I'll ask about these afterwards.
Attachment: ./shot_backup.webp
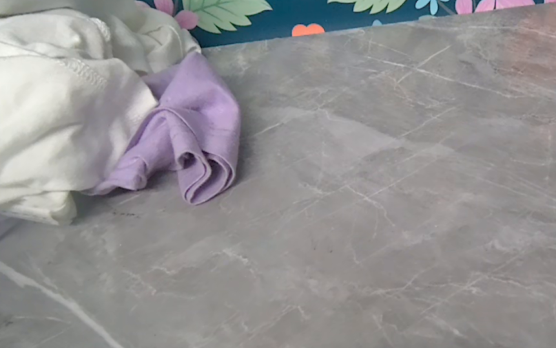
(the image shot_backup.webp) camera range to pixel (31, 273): 28.7 cm
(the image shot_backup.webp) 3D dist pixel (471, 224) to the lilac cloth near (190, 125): 17.9 cm
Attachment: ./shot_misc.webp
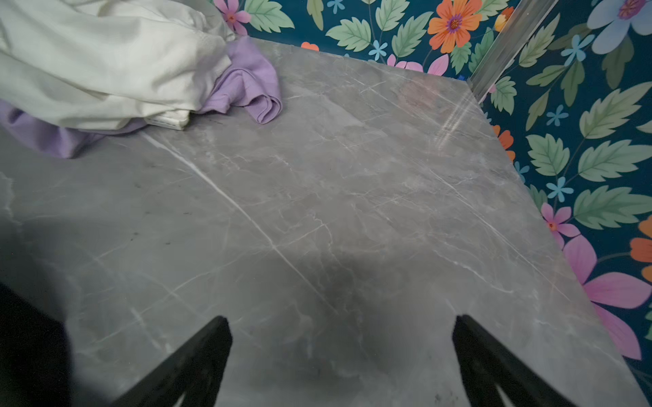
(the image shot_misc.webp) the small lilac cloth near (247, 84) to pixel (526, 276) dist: 35.3 cm
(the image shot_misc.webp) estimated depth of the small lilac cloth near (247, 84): 25.1 cm
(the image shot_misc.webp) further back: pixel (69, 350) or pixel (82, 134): Pixel (82, 134)
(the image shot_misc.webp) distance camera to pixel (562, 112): 33.2 cm
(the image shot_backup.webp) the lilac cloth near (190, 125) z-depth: 29.5 cm
